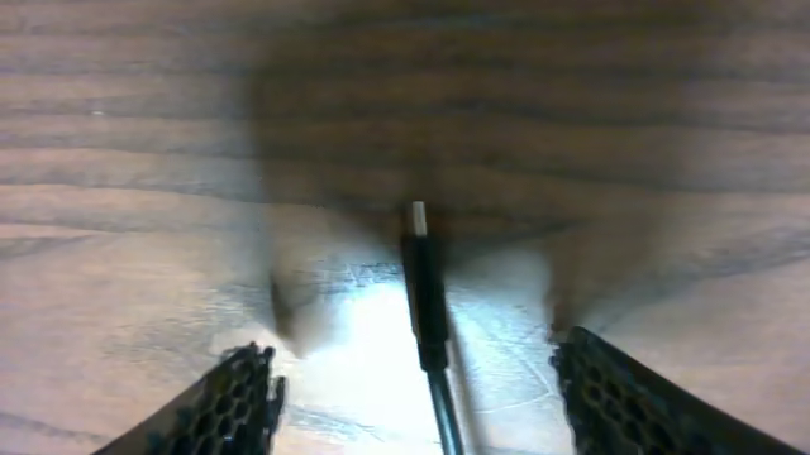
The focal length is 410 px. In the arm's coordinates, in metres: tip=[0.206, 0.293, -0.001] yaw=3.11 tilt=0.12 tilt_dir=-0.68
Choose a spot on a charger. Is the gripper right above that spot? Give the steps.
Charger: at (425, 297)
Where the gripper would land: (405, 345)
Error right in the picture ≈ 0.005 m
Error up in the picture ≈ 0.021 m
Picture right, in the arm's axes = (cos(yaw), sin(yaw)) = (cos(3.11), sin(3.11)) = (-1.000, 0.032)
Picture up, in the arm's axes = (-sin(yaw), cos(yaw)) = (-0.032, -1.000)
Move = error right × picture right + error up × picture up = 0.005 × (-1.000, 0.032) + 0.021 × (-0.032, -1.000) = (-0.006, -0.021) m
Target = tip + move = (0.206, 0.293) + (-0.006, -0.021) = (0.200, 0.272) m
Distance to move = √((-0.006)² + (-0.021)²) = 0.022 m
Lined up (within 0.02 m)? 0.022 ≥ 0.02, so no
